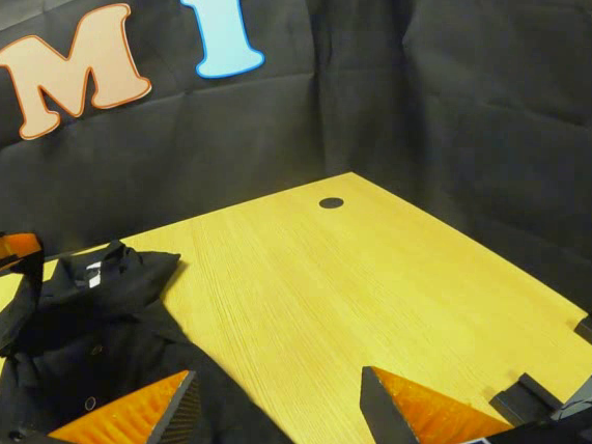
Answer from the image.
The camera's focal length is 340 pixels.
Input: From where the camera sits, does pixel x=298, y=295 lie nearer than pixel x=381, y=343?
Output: No.
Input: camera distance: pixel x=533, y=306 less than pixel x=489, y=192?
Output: Yes.
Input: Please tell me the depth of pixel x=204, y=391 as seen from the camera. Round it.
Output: 13 inches.
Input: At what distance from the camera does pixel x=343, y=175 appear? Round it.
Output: 35 inches.
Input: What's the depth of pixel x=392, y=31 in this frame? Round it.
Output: 30 inches.
